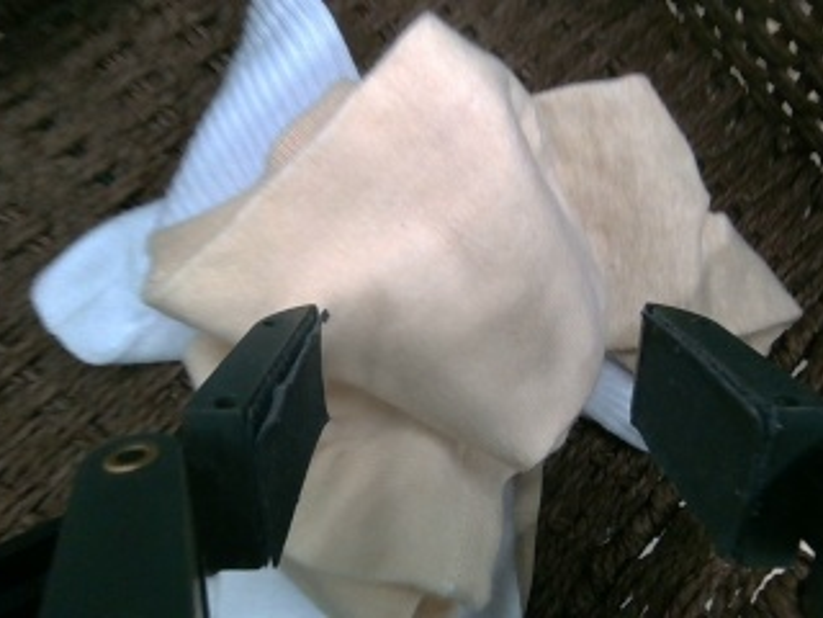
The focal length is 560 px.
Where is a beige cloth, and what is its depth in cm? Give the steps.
Pixel: (477, 212)
Edges: (300, 125), (559, 438)
Size in pixels = √((559 - 300)² + (438 - 125)²) = 406 px
Actual size ≈ 7.2 cm
Depth = focal length · actual size / size in pixels = 560 · 7.2 / 406 = 9.9 cm
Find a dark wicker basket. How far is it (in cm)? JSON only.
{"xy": [47, 96], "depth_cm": 16.2}
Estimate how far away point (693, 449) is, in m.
0.08
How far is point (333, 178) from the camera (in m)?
0.10
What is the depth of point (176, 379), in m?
0.16
